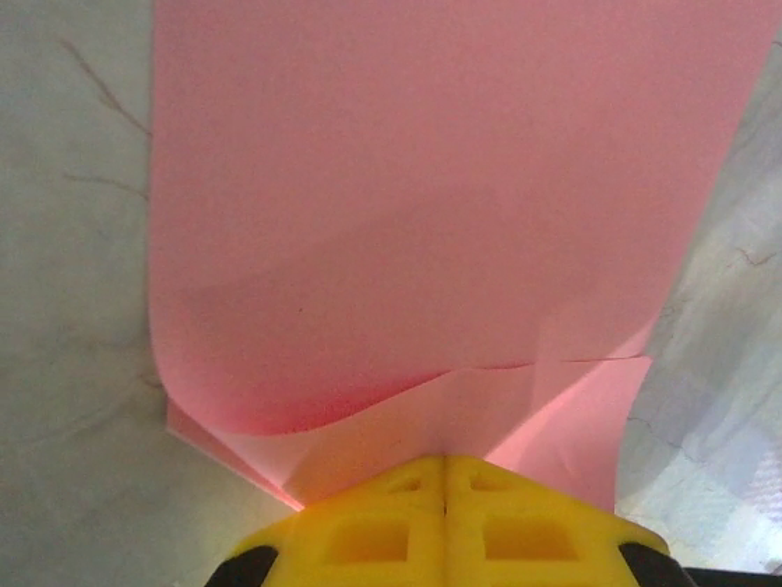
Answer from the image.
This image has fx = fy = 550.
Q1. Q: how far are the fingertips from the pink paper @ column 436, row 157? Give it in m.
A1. 0.056

